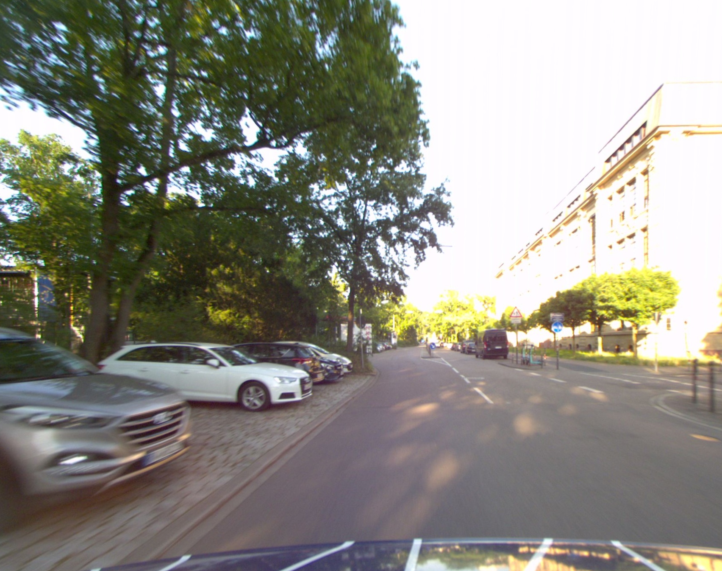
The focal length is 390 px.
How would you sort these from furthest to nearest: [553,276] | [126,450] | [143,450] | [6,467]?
[553,276] > [143,450] > [126,450] > [6,467]

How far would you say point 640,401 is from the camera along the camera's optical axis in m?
7.67

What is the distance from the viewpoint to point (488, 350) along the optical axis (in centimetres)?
3000

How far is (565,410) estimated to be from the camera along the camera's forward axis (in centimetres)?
701

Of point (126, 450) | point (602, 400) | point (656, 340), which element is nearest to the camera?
point (126, 450)

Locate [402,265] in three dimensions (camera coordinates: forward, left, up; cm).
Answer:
(1858, -213, 87)

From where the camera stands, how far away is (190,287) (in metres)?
21.7

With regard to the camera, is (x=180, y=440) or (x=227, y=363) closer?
(x=180, y=440)

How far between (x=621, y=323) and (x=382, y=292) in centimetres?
2561

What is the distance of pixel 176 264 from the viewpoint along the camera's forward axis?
22.1m

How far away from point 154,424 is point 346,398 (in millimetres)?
7617

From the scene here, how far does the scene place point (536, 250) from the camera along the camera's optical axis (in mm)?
58473

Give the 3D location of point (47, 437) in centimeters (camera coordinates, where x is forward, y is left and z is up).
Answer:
(320, 235, -118)

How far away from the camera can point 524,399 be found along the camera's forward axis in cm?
837

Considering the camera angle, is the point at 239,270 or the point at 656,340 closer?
the point at 239,270

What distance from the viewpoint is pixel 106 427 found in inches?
137

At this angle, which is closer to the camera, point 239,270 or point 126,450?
point 126,450

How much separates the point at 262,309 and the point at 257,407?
12.9 metres

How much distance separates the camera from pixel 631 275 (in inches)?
780

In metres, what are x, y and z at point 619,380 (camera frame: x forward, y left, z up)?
(11.56, -8.78, -3.13)

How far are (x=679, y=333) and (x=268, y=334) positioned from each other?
91.2 ft

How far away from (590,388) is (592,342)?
1313 inches

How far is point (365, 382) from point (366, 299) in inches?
206
